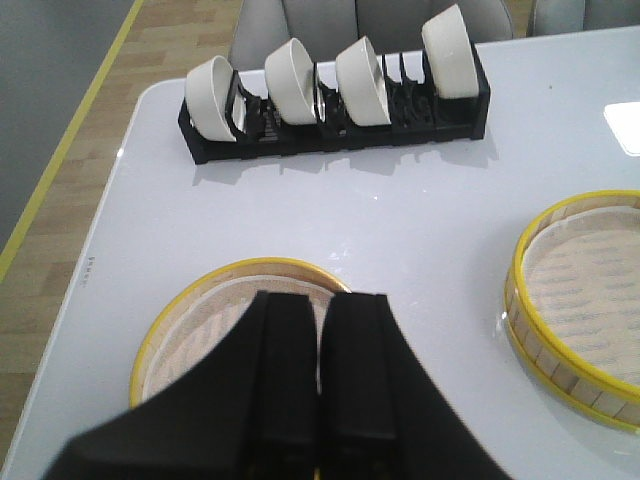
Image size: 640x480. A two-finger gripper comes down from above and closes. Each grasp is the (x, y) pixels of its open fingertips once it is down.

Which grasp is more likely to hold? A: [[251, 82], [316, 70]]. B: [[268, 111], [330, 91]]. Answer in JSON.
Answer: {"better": "A", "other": "slips"}

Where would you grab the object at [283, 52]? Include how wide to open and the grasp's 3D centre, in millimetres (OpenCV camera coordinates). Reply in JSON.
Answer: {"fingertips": [[254, 78], [314, 60]], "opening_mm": 85, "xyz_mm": [-49, -199, 658]}

